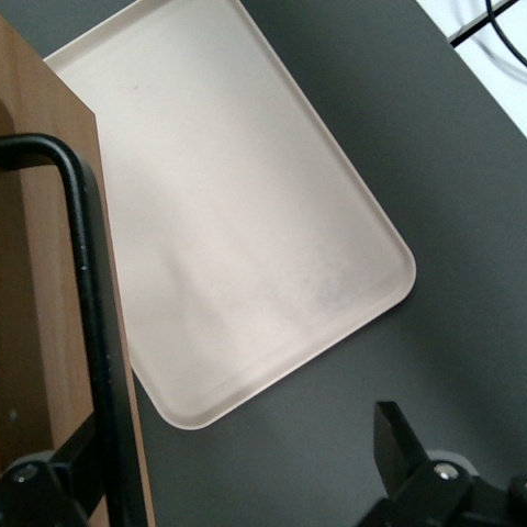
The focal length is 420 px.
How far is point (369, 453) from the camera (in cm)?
38.0
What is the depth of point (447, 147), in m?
0.400
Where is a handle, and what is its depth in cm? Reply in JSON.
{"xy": [11, 153], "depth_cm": 14.2}
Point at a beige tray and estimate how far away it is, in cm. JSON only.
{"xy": [258, 251], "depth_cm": 39.7}
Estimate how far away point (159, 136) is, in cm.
41.0
